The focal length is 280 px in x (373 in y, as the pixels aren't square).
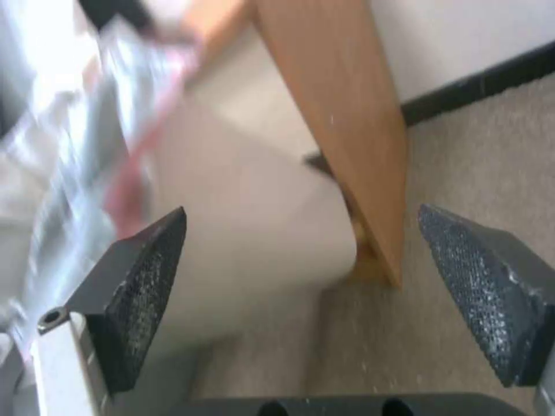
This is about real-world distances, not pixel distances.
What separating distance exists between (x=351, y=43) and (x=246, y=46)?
0.742ft

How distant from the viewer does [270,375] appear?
0.59m

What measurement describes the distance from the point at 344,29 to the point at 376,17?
0.18 metres

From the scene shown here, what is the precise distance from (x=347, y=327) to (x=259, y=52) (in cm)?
41.5

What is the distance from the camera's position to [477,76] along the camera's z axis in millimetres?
575

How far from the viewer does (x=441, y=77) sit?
0.60 metres

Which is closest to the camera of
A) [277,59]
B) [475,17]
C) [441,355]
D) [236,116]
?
[277,59]

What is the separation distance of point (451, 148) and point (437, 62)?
5.52 inches

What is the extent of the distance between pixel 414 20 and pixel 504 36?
16.4cm

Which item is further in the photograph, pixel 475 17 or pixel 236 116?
pixel 475 17

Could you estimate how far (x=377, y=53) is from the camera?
553 millimetres

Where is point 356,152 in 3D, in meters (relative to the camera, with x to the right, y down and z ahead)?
(0.117, -0.064, 0.418)

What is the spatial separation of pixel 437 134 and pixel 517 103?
0.14m

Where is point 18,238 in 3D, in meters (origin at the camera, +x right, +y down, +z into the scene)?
(-0.382, 0.032, 0.409)

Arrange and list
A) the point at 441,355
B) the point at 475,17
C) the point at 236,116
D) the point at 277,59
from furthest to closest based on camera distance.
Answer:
the point at 475,17 > the point at 441,355 > the point at 236,116 > the point at 277,59

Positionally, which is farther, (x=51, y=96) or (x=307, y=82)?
(x=51, y=96)

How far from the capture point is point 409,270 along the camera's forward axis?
52.1 centimetres

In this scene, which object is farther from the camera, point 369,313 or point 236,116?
point 369,313

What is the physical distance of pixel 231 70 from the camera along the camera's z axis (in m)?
0.33

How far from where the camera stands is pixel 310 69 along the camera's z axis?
1.106 ft

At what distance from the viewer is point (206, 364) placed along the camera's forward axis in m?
0.72

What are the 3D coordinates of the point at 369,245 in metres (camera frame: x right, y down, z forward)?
(0.167, 0.050, 0.511)

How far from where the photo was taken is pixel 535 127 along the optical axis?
0.51 meters
